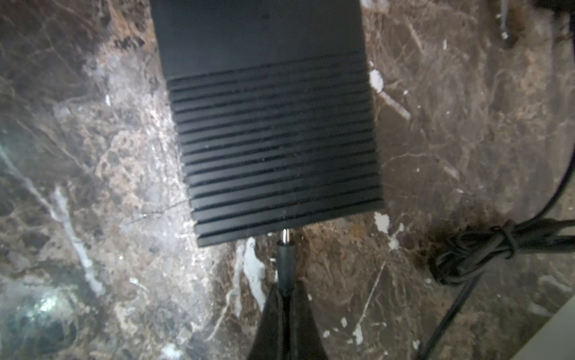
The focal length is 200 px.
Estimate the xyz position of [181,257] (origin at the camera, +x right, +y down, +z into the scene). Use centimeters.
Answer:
(-4.9, 3.4, 9.2)

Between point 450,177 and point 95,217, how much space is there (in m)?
0.17

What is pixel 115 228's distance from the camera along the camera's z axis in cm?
8.9

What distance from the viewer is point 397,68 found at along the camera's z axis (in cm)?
9.5

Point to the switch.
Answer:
(273,130)

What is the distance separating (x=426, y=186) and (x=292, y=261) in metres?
0.07

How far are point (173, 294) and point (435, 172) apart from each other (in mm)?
138

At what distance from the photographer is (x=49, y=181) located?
84 mm

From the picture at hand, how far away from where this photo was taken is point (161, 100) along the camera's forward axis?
8.6 cm

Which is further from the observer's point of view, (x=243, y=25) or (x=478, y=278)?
(x=478, y=278)

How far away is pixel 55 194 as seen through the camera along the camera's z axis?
8.5 cm

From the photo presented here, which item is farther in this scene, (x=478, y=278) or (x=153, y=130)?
(x=478, y=278)

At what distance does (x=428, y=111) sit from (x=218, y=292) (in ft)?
0.43

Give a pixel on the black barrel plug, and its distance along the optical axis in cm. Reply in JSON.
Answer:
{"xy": [285, 259], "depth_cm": 8.6}

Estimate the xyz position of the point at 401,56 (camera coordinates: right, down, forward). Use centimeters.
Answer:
(5.4, -5.4, 9.5)

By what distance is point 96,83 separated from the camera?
0.08 metres

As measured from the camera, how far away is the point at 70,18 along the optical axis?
0.263 feet

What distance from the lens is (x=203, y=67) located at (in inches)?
2.69
